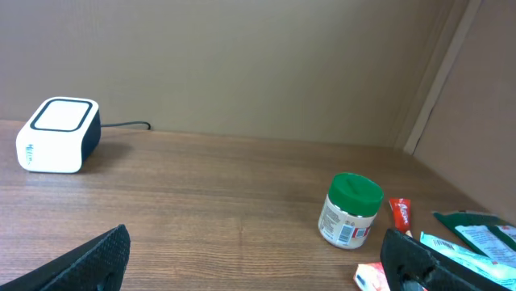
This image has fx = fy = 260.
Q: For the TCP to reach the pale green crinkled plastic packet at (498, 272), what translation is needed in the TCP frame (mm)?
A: right: 307 mm, then down: 212 mm, then forward: 163 mm
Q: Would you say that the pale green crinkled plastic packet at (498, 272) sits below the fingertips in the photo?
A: yes
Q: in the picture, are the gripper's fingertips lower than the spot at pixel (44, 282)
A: no
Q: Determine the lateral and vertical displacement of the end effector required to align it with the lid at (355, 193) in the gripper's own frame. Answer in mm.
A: right: 127 mm, then down: 124 mm
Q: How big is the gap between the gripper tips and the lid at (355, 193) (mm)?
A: 273 mm
